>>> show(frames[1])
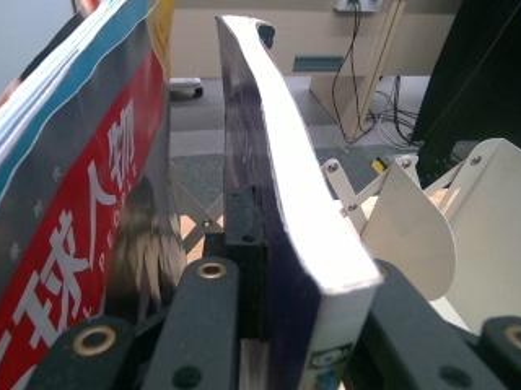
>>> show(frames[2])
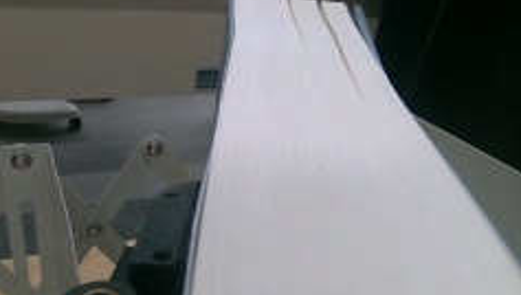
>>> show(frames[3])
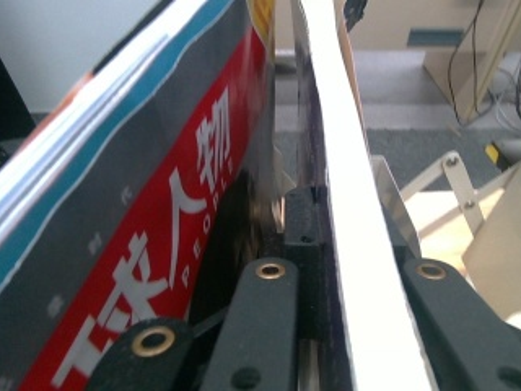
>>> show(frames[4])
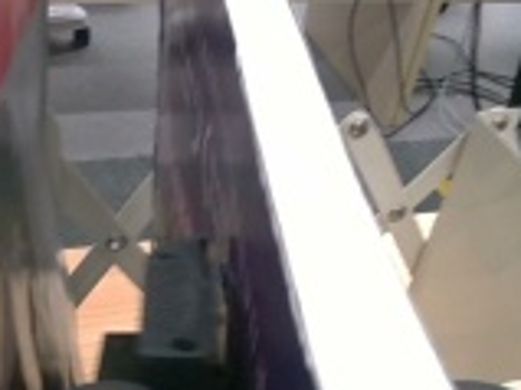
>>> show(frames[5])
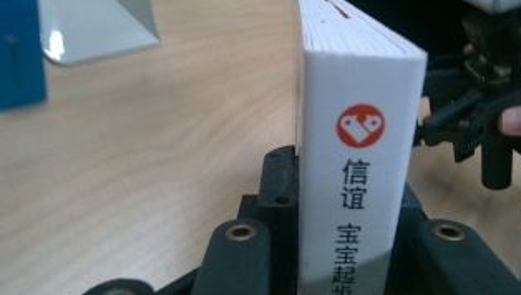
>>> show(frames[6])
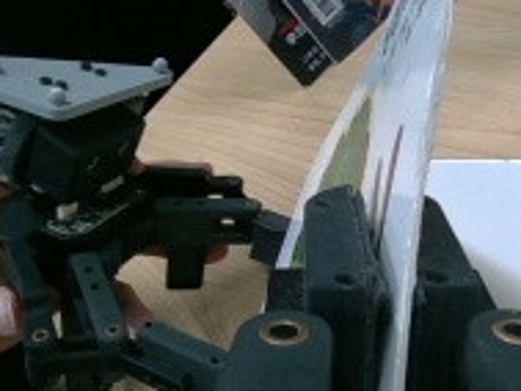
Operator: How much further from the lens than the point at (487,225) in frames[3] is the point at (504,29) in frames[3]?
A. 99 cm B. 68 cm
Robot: A. 99 cm
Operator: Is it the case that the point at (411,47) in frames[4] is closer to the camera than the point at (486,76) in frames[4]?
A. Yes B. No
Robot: A. Yes
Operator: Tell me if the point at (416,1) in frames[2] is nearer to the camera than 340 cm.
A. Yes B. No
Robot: A. Yes
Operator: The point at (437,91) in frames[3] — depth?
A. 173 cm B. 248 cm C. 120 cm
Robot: A. 173 cm
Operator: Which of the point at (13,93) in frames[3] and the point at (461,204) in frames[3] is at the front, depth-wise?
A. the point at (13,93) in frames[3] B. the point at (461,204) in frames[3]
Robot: B. the point at (461,204) in frames[3]
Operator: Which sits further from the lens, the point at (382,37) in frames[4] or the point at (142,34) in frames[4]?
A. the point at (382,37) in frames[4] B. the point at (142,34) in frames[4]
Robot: B. the point at (142,34) in frames[4]
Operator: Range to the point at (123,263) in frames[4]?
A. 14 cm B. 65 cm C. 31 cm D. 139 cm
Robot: C. 31 cm
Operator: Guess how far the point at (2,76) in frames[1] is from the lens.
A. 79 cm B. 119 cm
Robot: B. 119 cm
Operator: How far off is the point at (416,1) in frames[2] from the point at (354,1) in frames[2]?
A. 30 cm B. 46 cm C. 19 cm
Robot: A. 30 cm
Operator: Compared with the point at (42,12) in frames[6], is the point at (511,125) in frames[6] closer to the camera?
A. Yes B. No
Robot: A. Yes
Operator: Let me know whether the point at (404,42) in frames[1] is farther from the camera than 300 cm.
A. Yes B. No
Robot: B. No
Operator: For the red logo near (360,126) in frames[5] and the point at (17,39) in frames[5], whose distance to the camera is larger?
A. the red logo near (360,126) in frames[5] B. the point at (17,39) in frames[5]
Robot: B. the point at (17,39) in frames[5]
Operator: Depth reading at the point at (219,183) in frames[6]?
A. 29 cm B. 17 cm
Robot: A. 29 cm
